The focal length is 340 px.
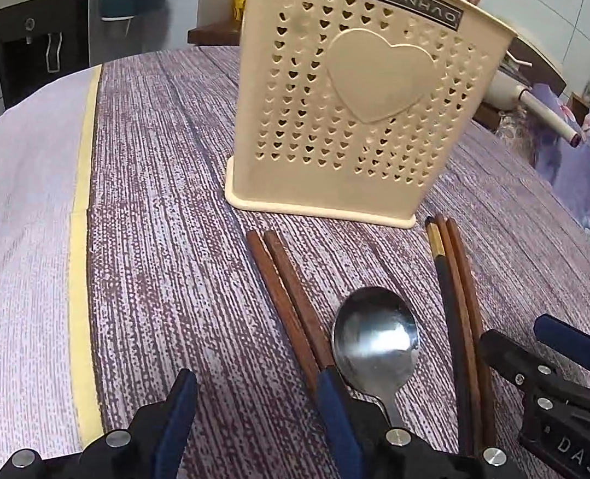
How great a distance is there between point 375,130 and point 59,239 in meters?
0.185

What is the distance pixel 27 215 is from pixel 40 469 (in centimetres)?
17.6

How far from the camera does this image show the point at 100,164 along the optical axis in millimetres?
211

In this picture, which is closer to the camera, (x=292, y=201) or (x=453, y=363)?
(x=453, y=363)

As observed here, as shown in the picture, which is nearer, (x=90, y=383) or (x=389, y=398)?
(x=90, y=383)

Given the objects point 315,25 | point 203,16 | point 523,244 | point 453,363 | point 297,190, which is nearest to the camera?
point 315,25

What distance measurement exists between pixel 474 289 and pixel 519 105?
0.757 m

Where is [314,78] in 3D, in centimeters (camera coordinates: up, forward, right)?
(7.8, 15.0, 1.1)

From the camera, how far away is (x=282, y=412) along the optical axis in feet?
0.395

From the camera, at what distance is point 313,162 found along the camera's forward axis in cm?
18.7

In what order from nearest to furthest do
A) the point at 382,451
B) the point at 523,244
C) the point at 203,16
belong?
the point at 382,451
the point at 523,244
the point at 203,16

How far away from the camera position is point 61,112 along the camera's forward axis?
265mm

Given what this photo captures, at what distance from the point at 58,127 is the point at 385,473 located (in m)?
0.342

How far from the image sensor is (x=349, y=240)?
0.203 metres

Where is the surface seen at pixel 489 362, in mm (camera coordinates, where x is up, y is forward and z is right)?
(-58, 144, 103)

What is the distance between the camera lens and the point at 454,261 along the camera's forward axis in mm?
205

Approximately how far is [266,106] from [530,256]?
0.851 feet

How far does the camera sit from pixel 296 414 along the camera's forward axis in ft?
0.397

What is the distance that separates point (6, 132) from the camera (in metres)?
0.233

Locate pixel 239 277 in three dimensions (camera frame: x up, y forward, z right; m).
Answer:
(-0.019, 0.165, -0.027)

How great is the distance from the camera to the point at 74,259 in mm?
150

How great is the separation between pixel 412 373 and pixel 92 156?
25.6 cm

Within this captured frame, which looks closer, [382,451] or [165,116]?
[382,451]
